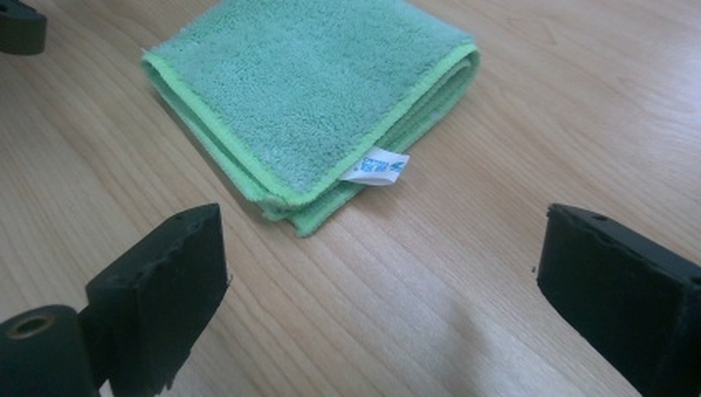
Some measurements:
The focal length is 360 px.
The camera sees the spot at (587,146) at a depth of 6.7 inches.
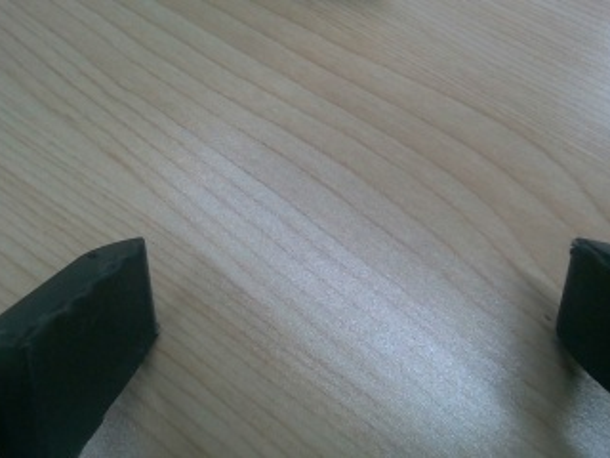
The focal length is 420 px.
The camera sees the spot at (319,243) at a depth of 4.2 inches.
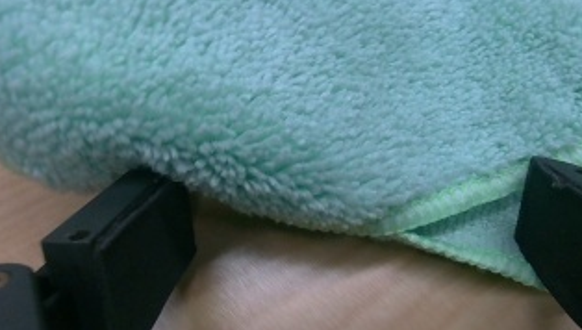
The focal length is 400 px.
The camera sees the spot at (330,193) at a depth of 3.4 inches.
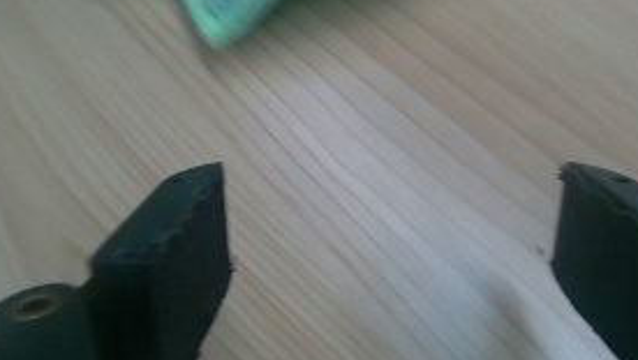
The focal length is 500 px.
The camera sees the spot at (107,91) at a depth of 7.0 inches.
